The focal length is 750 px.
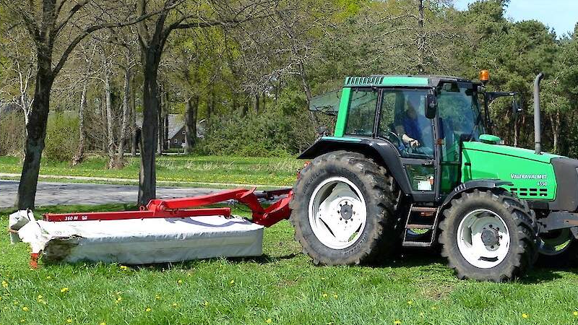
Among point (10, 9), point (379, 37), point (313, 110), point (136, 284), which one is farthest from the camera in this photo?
point (379, 37)

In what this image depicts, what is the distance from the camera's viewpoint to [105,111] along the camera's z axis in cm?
4711

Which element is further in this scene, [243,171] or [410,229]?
[243,171]

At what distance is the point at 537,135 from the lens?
8.45 meters

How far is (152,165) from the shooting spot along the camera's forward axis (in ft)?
57.3

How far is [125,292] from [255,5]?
8942 millimetres

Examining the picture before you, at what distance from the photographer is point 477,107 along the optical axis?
996 cm

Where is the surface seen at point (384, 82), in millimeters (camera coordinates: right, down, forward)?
(1238, -1040, 9843)

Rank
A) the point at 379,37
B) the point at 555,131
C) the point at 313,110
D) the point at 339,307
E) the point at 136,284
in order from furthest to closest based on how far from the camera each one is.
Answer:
the point at 555,131 > the point at 379,37 > the point at 313,110 > the point at 136,284 > the point at 339,307

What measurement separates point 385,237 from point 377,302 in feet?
7.50

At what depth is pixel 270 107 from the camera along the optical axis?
4906cm

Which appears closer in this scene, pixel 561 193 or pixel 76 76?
pixel 561 193

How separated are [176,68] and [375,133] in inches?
888

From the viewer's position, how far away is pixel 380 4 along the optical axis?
197ft

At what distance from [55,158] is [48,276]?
34.2m

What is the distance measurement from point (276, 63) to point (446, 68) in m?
12.4

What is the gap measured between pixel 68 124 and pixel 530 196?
3711 cm

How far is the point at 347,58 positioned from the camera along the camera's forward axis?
34.0 meters

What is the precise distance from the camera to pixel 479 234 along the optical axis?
8918 millimetres

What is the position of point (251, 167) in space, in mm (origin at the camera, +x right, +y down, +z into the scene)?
(-1863, 231, 36994)

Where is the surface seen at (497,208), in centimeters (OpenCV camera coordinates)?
(237, 52, 857)

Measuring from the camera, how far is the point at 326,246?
1000 centimetres
